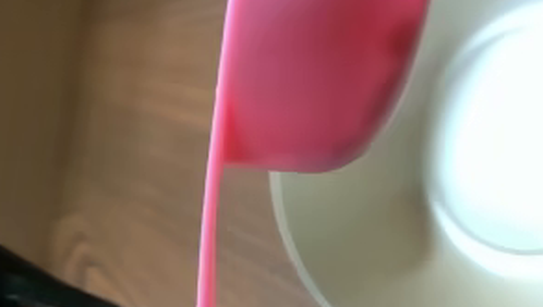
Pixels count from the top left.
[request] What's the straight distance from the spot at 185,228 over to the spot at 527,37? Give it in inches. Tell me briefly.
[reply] Looks like 14.8 inches.
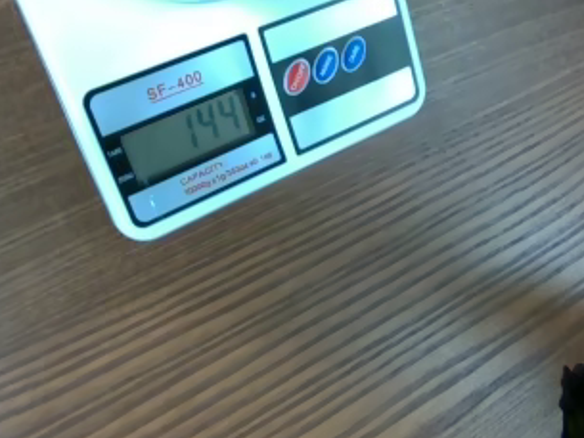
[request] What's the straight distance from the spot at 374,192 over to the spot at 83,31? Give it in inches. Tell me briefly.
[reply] Looks like 6.0 inches.
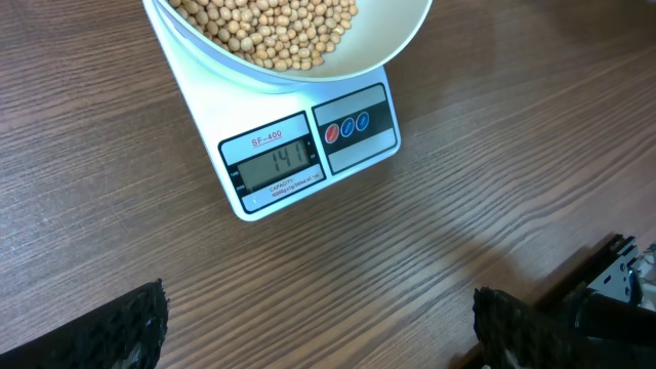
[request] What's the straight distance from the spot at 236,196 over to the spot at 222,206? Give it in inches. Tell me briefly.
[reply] Looks like 0.8 inches.
